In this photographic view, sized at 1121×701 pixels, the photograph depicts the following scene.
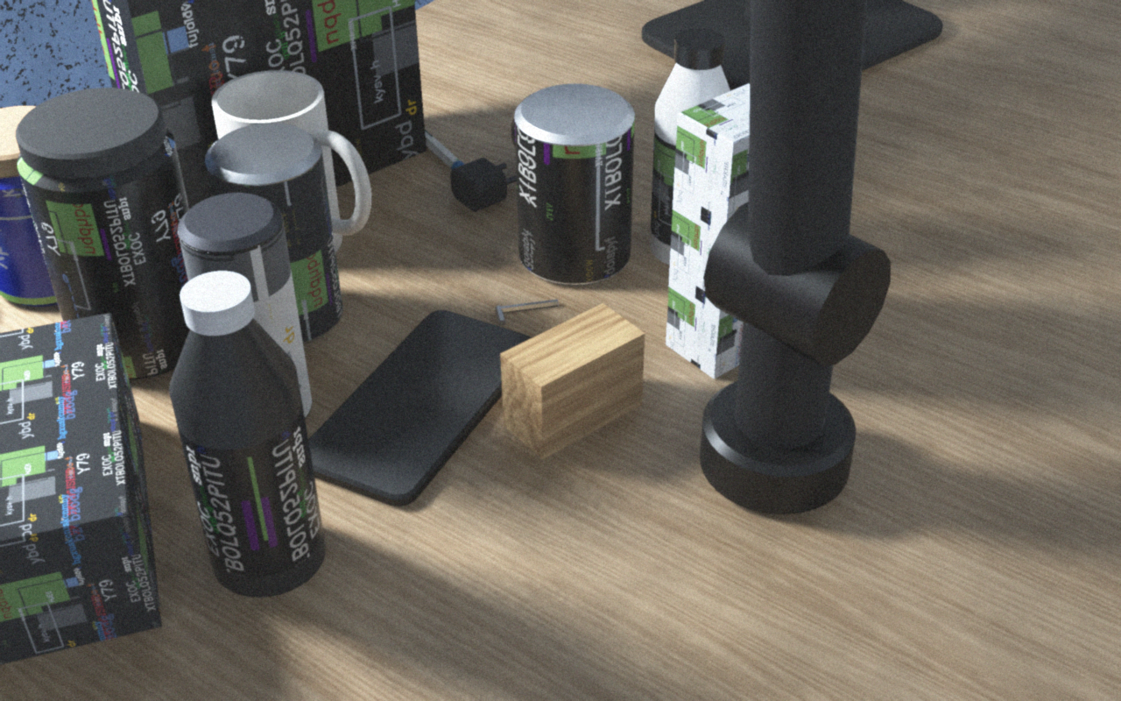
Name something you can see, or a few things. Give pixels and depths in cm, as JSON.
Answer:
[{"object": "block", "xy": [572, 379], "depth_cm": 73.1}, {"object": "can", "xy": [574, 183], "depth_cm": 82.4}]

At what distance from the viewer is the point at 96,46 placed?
1.250 m

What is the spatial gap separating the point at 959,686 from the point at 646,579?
0.511 feet

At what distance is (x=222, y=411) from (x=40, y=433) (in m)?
0.115

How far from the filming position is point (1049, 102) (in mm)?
1064

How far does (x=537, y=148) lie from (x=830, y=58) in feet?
0.950

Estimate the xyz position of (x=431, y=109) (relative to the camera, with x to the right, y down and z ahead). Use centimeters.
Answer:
(-10.1, -18.9, 106.3)

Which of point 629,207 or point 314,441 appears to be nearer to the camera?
point 314,441

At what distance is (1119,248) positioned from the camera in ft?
2.970

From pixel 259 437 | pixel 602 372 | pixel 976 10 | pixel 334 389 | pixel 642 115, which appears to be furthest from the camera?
pixel 976 10

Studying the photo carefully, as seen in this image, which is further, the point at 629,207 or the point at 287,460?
the point at 629,207

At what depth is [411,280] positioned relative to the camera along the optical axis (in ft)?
2.895

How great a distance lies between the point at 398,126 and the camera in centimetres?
98.2

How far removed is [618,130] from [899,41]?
0.415 meters

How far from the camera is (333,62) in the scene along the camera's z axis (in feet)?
3.012

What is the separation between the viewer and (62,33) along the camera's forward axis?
1.216 m

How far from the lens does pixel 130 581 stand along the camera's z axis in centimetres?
63.4

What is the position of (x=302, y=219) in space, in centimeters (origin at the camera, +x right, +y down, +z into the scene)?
(-14.7, -7.5, 77.7)
